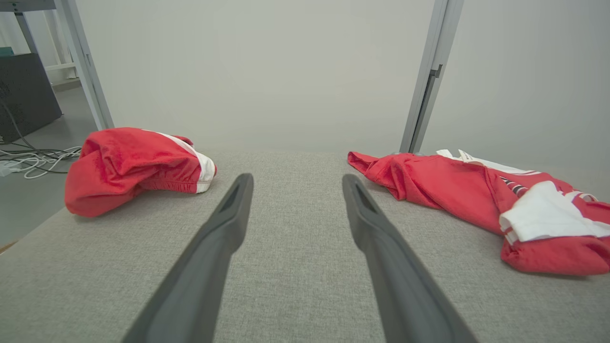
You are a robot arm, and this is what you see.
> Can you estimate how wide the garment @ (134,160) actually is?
Around 3.3 inches across.
